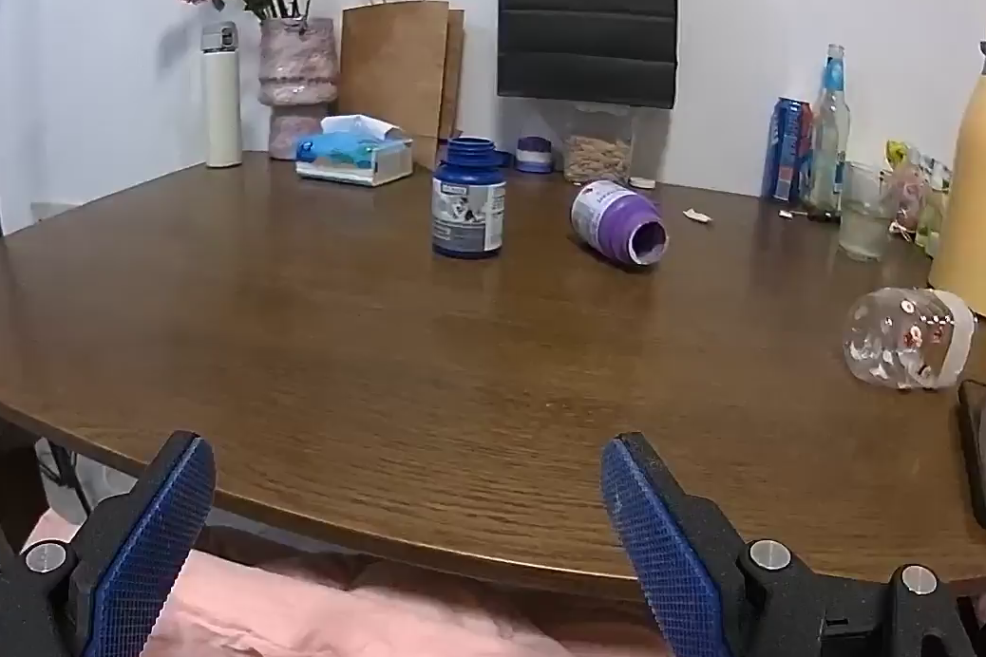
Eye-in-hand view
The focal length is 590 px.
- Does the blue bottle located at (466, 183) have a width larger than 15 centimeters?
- No
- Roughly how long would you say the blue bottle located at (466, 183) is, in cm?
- 10.3 centimeters
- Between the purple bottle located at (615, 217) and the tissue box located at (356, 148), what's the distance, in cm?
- 37.8 centimeters
